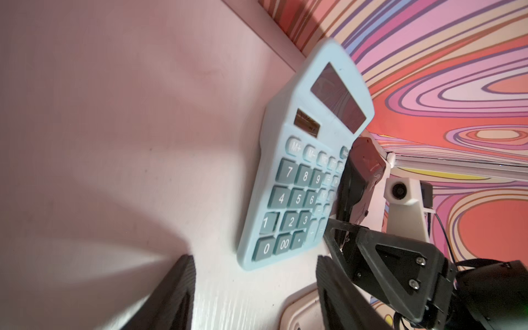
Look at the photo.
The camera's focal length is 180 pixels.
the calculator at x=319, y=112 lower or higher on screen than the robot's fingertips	higher
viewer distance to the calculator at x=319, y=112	0.12 m
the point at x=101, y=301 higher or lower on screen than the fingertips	lower
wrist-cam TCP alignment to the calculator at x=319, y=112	0.04 m to the right; 0.06 m up
